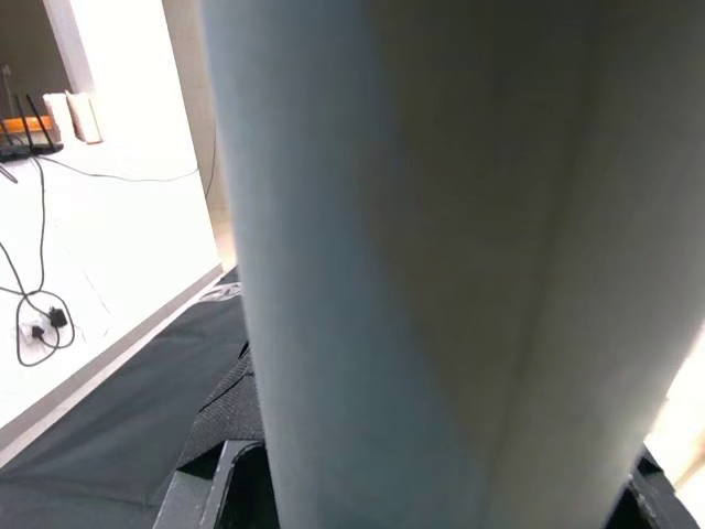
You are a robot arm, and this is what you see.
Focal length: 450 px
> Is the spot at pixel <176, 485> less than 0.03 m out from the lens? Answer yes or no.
No.
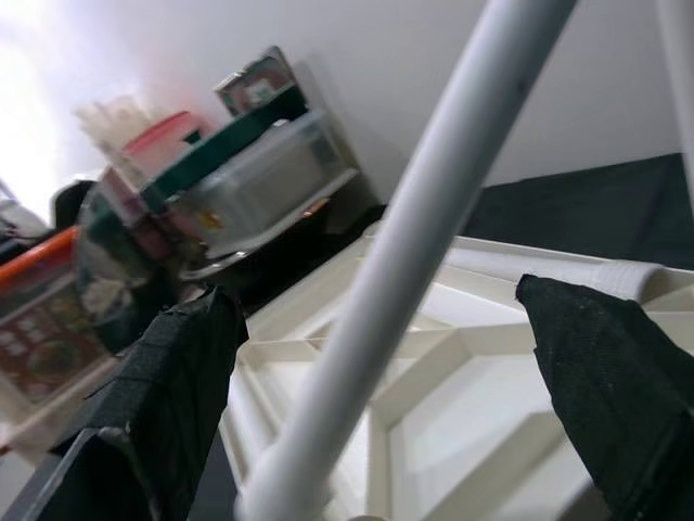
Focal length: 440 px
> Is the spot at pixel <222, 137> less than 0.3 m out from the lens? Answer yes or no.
No.
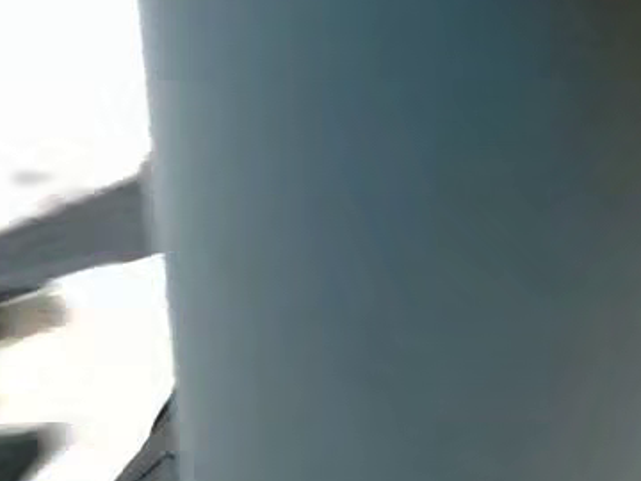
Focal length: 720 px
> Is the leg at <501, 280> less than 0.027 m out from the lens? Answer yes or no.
No.
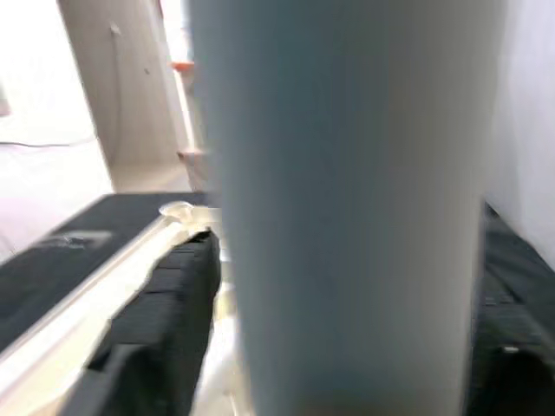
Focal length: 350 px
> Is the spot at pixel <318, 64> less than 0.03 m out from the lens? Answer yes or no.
No.
